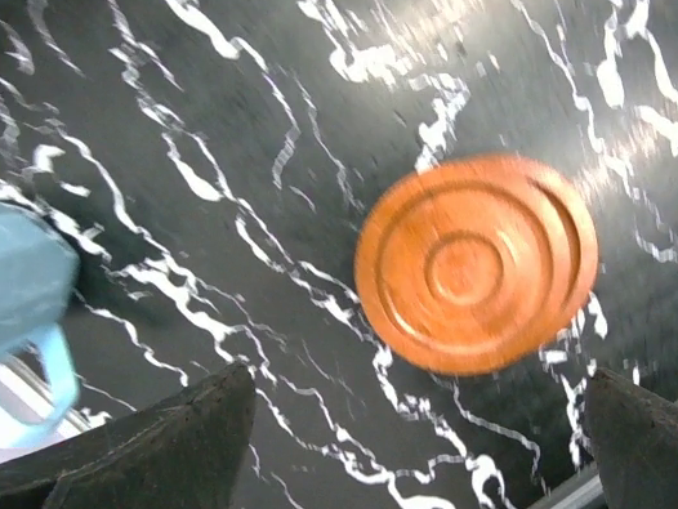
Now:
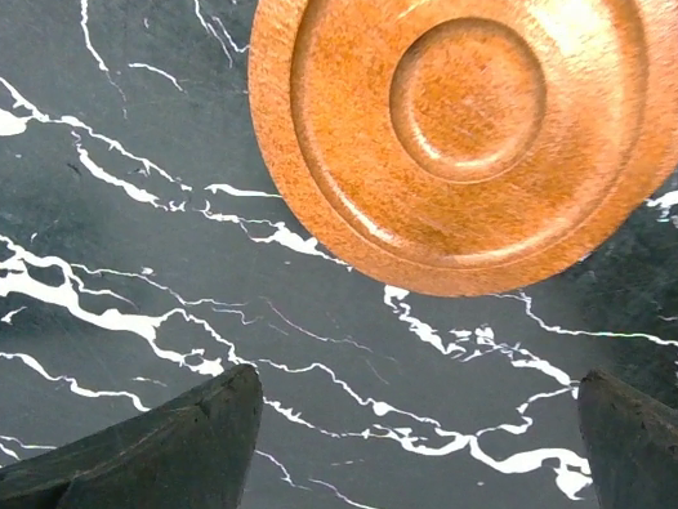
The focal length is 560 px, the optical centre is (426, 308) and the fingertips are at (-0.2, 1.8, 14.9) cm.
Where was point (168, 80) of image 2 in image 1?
[308, 203]
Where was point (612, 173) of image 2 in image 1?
[522, 328]
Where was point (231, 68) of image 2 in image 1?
[346, 210]
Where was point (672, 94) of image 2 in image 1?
[560, 299]
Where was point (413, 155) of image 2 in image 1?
[428, 285]
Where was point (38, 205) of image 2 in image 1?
[197, 239]
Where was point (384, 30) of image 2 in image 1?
[438, 228]
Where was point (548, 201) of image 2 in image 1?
[487, 331]
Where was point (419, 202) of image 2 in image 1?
[422, 310]
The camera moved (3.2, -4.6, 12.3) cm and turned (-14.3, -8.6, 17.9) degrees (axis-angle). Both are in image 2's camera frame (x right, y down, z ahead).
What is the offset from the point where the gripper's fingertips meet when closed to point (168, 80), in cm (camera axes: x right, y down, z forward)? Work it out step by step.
Match in image 1: (308, 203)
Lens distortion: small
Corrected for the turn = (308, 203) rotated by (14.3, 8.6, -17.9) degrees = (337, 87)
Shift in x = 337 - 168 = 169 px
Pixels from centre = 337 - 426 = -89 px
Depth = (focal length * move right - pixels from centre * move ahead) / shift = (560 * 3.2 - (-89) * 12.3) / 169 = (1792 - (-1094.7)) / 169 = 2886.7 / 169 = 17.1 cm
Right of the camera: about -8.0 cm
Down from the camera: about -7.0 cm
Offset = (right, down, depth) - fingertips = (-8.0, -7.0, 17.1) - (-0.2, 1.8, 14.9) = (-7.8, -8.8, 2.2) cm
Between the fingers? no
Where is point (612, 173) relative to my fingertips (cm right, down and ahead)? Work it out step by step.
Match in image 1: (522, 328)
Lens distortion: small
Corrected for the turn = (522, 328) rotated by (14.3, 8.6, -17.9) degrees = (594, 140)
Shift in y = 140 - 173 = -33 px
Pixels from centre = 140 - 308 = -168 px
Depth = (focal length * move down - pixels from centre * move ahead) / shift = (560 * (-4.6) - (-168) * 12.3) / (-33) = (-2576 - (-2066.4)) / (-33) = -509.6 / (-33) = 15.4 cm
Right of the camera = (x - centre x) * depth / focal length = (612 - 426) * 15.4 / 560 = 5.1 cm
Down from the camera = (y - centre y) * depth / focal length = (173 - 308) * 15.4 / 560 = -3.7 cm
Offset = (right, down, depth) - fingertips = (5.1, -3.7, 15.4) - (-0.2, 1.8, 14.9) = (5.3, -5.5, 0.5) cm
Between the fingers? no
